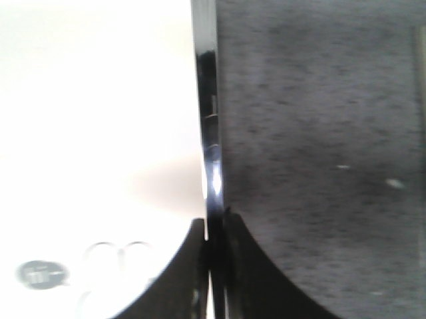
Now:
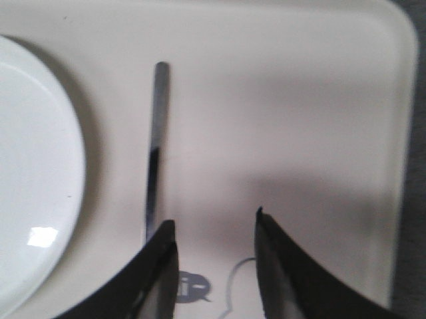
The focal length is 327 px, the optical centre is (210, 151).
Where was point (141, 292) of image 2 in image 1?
on the gripper
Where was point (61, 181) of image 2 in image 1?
out of view
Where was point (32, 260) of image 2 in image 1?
out of view
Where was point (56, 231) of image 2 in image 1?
out of view
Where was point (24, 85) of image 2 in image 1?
out of view
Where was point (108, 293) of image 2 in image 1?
on the gripper
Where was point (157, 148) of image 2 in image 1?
out of view
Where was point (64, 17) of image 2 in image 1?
out of view
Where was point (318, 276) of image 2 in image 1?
on the gripper
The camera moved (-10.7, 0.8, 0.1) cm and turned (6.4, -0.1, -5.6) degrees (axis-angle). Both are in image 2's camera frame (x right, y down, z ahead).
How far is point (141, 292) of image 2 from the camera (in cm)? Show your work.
Same point in image 1: it moves with the camera, so can't triangulate
Estimated depth: about 7.1 cm
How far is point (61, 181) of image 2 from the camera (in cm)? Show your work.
Same point in image 1: out of view, so can't triangulate
Estimated depth: about 20.2 cm
